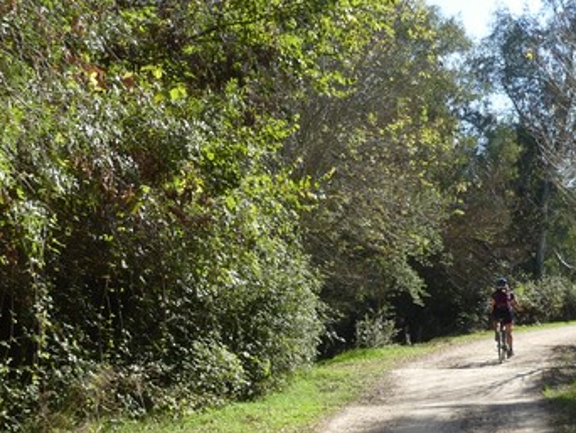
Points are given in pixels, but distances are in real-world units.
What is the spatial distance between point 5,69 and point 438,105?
23.6 metres

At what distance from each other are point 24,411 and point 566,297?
29.2 m

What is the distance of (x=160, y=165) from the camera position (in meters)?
9.76

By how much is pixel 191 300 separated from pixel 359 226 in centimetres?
867

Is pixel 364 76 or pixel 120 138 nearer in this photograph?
pixel 120 138

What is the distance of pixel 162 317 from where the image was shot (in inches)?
487

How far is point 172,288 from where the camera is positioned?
1238cm

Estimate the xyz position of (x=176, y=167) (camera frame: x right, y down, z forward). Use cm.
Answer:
(-130, -57, 977)

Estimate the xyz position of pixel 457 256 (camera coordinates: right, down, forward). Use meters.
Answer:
(7.45, 1.78, 33.68)

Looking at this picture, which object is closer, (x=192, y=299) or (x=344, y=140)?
(x=192, y=299)

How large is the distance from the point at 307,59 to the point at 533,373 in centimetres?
926

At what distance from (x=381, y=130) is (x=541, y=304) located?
16.2 metres

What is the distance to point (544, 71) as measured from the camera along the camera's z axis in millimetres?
15635

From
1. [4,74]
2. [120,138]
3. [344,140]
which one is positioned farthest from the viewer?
[344,140]

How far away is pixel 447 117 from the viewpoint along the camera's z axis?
92.8 ft

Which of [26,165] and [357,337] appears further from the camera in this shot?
[357,337]

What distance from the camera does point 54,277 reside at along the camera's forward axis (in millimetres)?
10633

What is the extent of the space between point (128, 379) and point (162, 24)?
15.9 feet

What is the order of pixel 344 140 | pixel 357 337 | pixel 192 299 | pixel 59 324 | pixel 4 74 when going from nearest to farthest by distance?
pixel 4 74 → pixel 59 324 → pixel 192 299 → pixel 344 140 → pixel 357 337

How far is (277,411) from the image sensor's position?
12.3 metres

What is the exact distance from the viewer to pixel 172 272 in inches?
421

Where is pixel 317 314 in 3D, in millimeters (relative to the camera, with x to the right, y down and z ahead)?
(758, 2417, 19294)

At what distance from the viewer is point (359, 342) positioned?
86.2 ft
